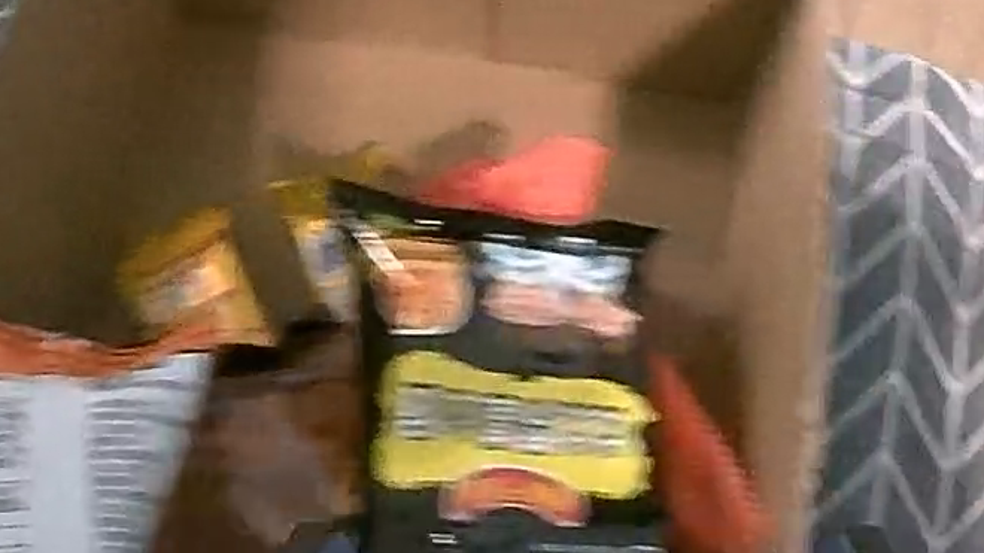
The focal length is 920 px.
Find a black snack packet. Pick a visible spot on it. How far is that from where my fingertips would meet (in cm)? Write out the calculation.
Where the fingertips would meet: pixel (578, 538), depth ≈ 13.1 cm
Black snack packet: pixel (509, 458), depth ≈ 19.8 cm
Forward = object depth − fingertip depth = 19.8 − 13.1 = 6.7 cm
Right of the fingertips ≈ -1.5 cm
Down from the fingertips ≈ 0.0 cm
Distance = √(forward² + right² + down²) = √(6.7² + (-1.5)² + 0.0²) = 6.9 cm
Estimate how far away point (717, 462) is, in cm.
22.5
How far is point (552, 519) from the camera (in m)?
0.200
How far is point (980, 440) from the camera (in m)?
0.316
